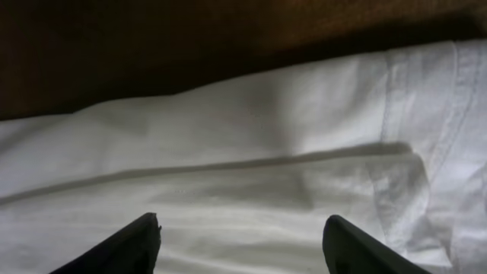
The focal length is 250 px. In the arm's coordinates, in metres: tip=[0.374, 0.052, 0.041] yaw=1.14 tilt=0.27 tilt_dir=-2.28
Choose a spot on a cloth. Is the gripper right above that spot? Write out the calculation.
Cloth: pixel (345, 136)
Spot straight below the gripper: (265, 164)
Gap right in the picture ≈ 0.041 m
Gap up in the picture ≈ 0.020 m
Picture right, in the arm's axes = (cos(yaw), sin(yaw)) = (cos(1.14), sin(1.14)) = (0.418, 0.909)
Picture up, in the arm's axes = (-sin(yaw), cos(yaw)) = (-0.909, 0.418)
Move = gap right × picture right + gap up × picture up = 0.041 × (0.418, 0.909) + 0.020 × (-0.909, 0.418) = (-0.001, 0.046) m
New position = tip + move = (0.374, 0.052) + (-0.001, 0.046) = (0.373, 0.098) m
Length of the move = √((-0.001)² + 0.046²) = 0.046 m
Lined up (within 0.02 m)? 0.046 ≥ 0.02, so no
